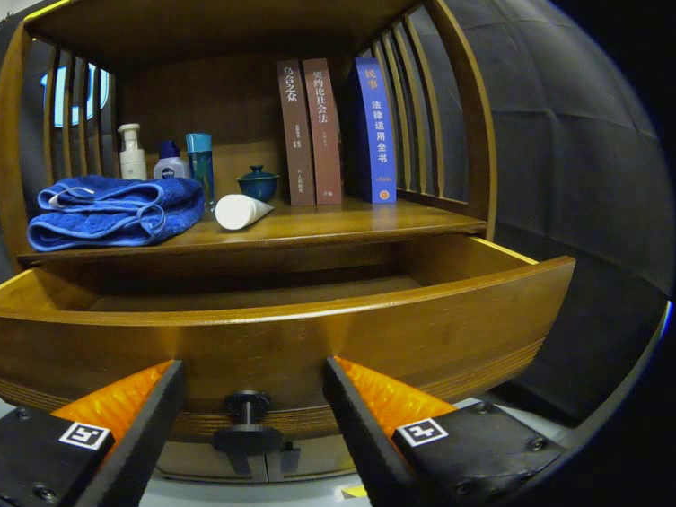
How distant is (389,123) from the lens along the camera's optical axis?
1.289 feet

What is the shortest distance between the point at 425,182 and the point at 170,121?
0.49m

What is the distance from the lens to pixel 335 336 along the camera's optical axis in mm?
145

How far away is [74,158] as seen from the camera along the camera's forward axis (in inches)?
11.20

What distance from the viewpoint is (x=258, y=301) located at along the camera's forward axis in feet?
1.16

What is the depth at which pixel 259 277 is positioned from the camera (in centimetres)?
42.9

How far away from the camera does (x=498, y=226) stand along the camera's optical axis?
2.596 ft

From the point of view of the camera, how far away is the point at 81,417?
2.19 inches

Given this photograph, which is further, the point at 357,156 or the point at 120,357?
the point at 357,156

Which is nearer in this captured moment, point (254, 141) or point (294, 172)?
point (294, 172)

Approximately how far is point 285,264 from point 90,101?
0.49m

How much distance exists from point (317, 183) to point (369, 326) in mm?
322

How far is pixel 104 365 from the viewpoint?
11.4 cm

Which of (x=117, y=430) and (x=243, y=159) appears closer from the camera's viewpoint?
(x=117, y=430)

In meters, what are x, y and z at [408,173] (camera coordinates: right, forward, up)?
(0.123, 0.465, 0.147)

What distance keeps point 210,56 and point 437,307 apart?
63.7cm

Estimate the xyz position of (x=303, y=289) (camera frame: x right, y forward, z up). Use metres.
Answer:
(-0.045, 0.393, -0.056)

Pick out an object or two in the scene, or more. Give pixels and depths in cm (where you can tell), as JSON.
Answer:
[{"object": "dark round knob", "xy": [249, 406]}, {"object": "small blue-capped bottle", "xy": [171, 162], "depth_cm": 39.3}, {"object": "folded blue towel", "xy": [113, 213], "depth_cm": 21.4}, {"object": "countertop", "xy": [355, 222]}, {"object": "white pump bottle", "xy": [131, 152], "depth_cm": 35.4}, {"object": "lidded teal bowl", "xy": [258, 181], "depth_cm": 43.5}]
